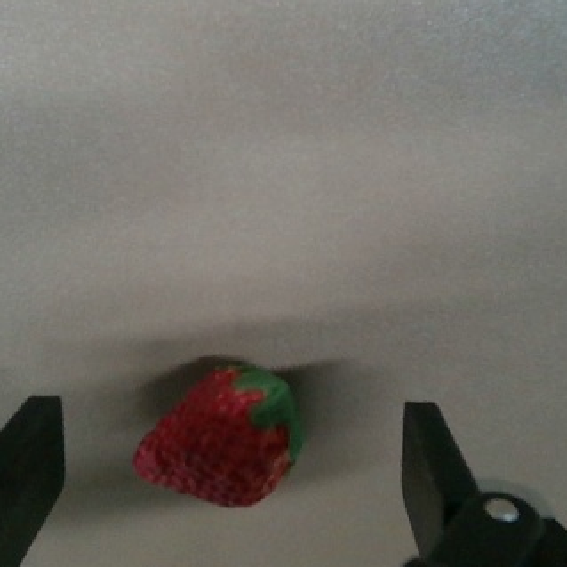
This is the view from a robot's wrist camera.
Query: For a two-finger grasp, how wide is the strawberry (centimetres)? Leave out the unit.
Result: 3.4
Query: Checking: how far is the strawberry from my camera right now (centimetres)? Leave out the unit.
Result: 15.2
